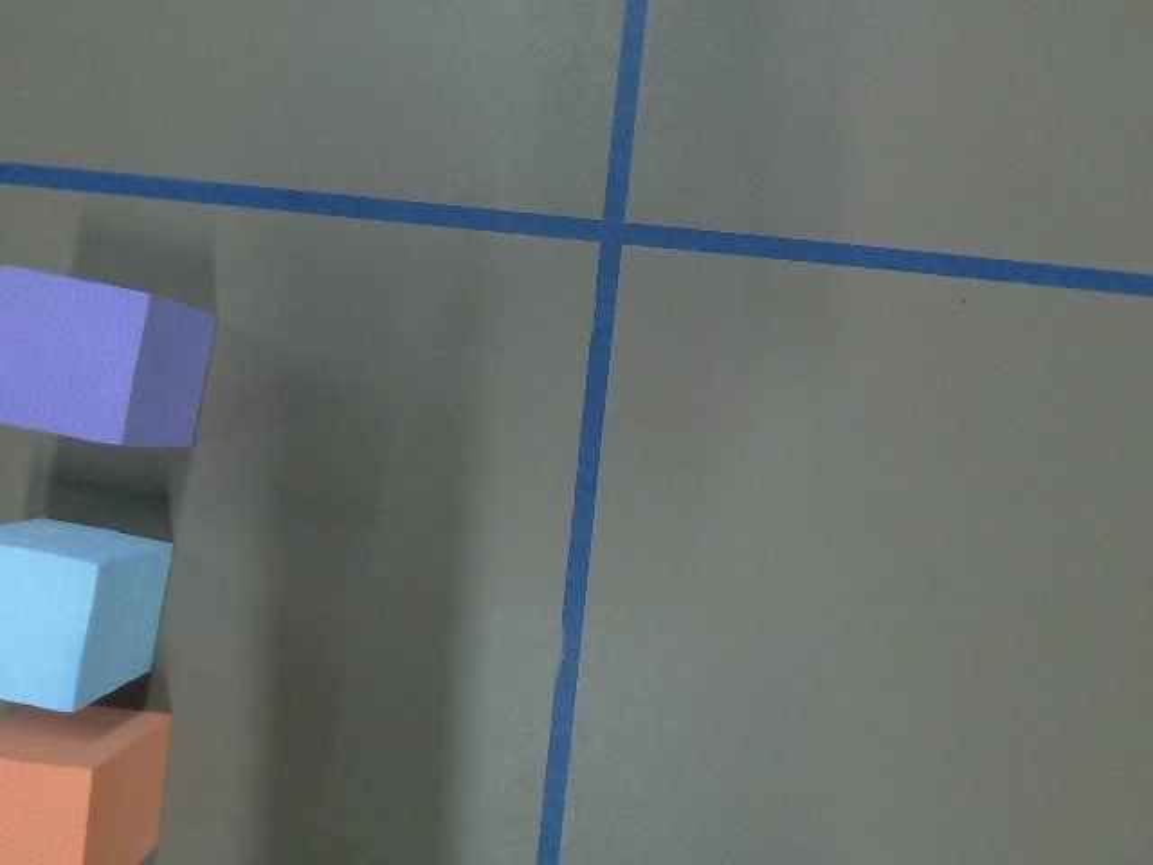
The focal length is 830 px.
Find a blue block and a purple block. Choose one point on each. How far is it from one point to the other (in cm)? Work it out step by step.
Blue block: pixel (81, 586), depth ≈ 32.0 cm
Purple block: pixel (101, 361), depth ≈ 31.9 cm
Gap in the image plane ≈ 8.7 cm
Depth gap = 32.0 - 31.9 = 0.1 cm
Total distance = √(gap in the image plane² + depth gap²) = √(8.7² + 0.1²) = 8.7 cm
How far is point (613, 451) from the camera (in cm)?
37.9
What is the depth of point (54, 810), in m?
0.313
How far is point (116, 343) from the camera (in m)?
0.319
